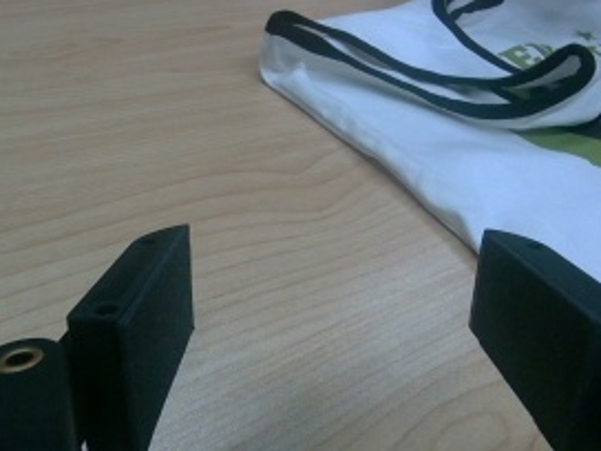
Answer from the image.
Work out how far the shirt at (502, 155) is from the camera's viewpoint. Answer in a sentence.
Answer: The shirt at (502, 155) lies at roughly 21.4 centimetres from the camera.
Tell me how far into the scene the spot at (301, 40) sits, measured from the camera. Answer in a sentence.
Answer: The estimated depth of the spot at (301, 40) from the camera is 24.9 centimetres.
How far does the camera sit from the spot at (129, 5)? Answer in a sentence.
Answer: In this image, the depth of the spot at (129, 5) is roughly 33.2 centimetres.
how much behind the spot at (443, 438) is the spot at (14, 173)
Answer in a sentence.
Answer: Seen from the camera, the spot at (14, 173) lies further off than the spot at (443, 438) by about 6.3 centimetres.
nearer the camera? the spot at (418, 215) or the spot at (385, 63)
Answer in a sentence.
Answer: Of the spot at (418, 215) and the spot at (385, 63), the lower depth value goes to the spot at (418, 215).
